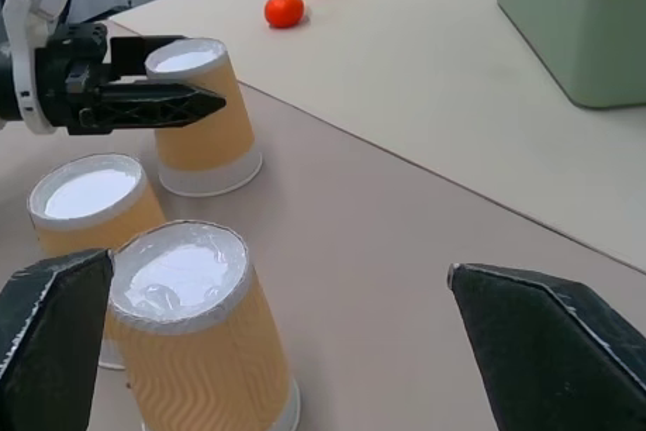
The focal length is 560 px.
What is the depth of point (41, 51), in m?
0.33
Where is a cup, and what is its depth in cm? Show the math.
Position in the image: (210, 157)
Edges: (195, 38), (214, 194)
Size in the image = sqrt((214 - 195)**2 + (194 - 38)**2) = 157 px
True size ~ 10.5 cm
Distance = focal length * true size / size in the image = 560 * 10.5 / 157 = 37.5 cm
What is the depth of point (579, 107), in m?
0.40
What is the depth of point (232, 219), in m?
0.36
